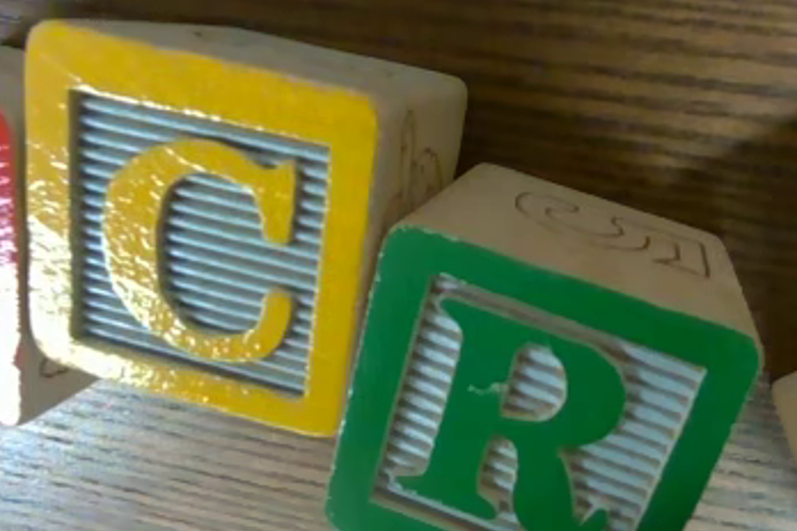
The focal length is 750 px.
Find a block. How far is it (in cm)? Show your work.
Location: (557, 360)
Endpoints: (368, 328), (717, 452)
Apparent size = √((717 - 368)² + (452 - 328)²) = 370 px
Physical size ≈ 3.0 cm
Depth = focal length × physical size / apparent size = 750 × 3.0 / 370 = 6.1 cm
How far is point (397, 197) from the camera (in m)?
0.067
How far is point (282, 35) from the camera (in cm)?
8.5
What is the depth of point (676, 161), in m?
0.082
